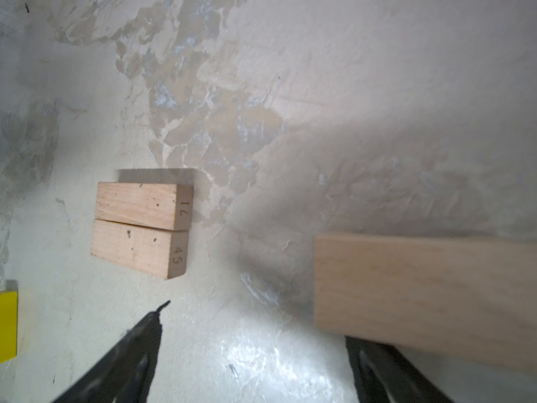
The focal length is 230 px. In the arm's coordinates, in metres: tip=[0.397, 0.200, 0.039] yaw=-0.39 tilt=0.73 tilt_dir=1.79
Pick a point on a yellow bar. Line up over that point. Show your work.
Yellow bar: pixel (0, 312)
Going straight down, the gripper lands at: (271, 310)
Error right in the picture ~ -0.281 m
Error up in the picture ~ -0.039 m
Picture right, in the arm's axes = (cos(yaw), sin(yaw)) = (cos(-0.39), sin(-0.39)) = (0.925, -0.380)
Picture up, in the arm's axes = (-sin(yaw), cos(yaw)) = (0.380, 0.925)
Move = error right * picture right + error up * picture up = -0.281 * (0.925, -0.380) + (-0.039) * (0.380, 0.925) = (-0.275, 0.071) m
New position = tip + move = (0.397, 0.200) + (-0.275, 0.071) = (0.122, 0.271) m
Length of the move = sqrt((-0.275)**2 + 0.071**2) = 0.284 m
Lined up before the move (within 0.02 m)? 0.284 >= 0.02, so no
